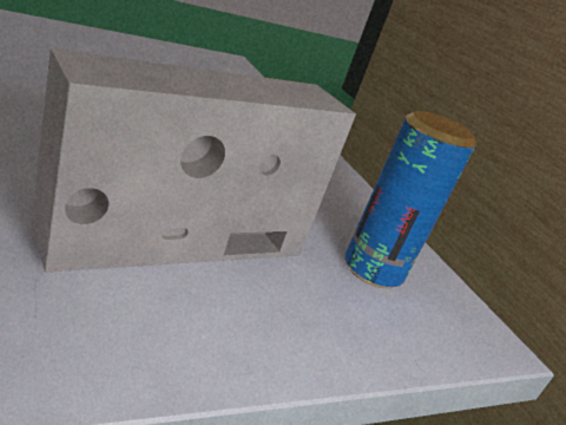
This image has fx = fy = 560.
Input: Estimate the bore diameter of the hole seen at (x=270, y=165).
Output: 16 millimeters
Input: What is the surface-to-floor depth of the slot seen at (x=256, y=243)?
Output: 25 millimeters
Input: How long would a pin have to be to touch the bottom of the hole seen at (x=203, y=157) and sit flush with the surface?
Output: 21 millimeters
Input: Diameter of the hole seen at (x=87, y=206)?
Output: 26 millimeters
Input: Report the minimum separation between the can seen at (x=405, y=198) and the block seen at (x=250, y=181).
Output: 38 millimeters
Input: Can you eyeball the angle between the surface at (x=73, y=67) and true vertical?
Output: 90 degrees
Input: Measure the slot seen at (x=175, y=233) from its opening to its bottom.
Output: 4 millimeters
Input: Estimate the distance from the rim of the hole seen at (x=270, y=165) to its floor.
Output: 5 millimeters
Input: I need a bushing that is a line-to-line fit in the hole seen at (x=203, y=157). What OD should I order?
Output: 31 millimeters
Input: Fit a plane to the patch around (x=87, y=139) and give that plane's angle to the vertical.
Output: 0 degrees
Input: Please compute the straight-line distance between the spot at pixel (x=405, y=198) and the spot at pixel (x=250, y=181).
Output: 114 millimeters
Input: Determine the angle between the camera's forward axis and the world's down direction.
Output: 63 degrees
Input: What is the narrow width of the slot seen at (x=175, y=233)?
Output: 10 millimeters
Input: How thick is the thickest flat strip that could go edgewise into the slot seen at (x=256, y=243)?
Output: 20 millimeters
